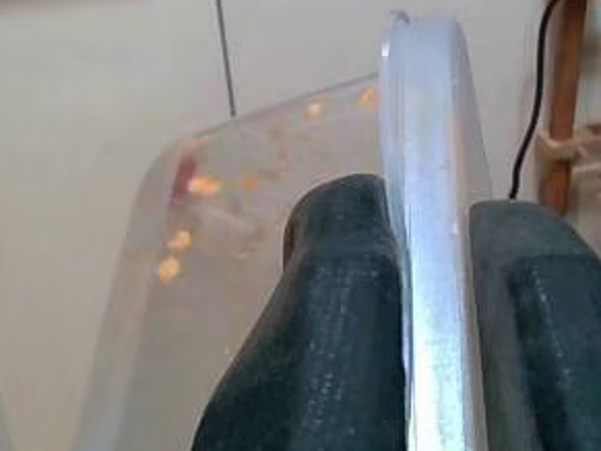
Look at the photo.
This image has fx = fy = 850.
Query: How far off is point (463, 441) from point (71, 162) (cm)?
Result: 70.5
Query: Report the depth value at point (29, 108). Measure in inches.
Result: 27.8
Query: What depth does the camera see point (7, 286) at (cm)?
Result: 79.7
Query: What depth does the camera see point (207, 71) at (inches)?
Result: 28.4
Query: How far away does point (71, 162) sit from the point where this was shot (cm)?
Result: 74.1
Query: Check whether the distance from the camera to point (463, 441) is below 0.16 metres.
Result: Yes
